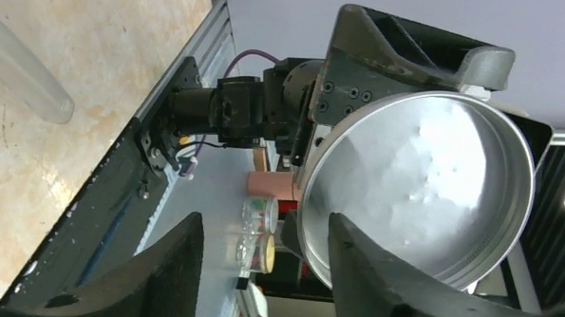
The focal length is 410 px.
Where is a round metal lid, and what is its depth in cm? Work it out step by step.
Position in the image: (420, 168)
Edge pixels: (303, 187), (532, 192)
Span in pixels = √((532 - 303)² + (192 - 187)²) = 229 px
Physical span ≈ 8.4 cm
Distance = focal length · physical span / span in pixels = 410 · 8.4 / 229 = 15.0 cm
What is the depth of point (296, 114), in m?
0.305
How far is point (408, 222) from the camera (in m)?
0.157
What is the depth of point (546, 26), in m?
0.700
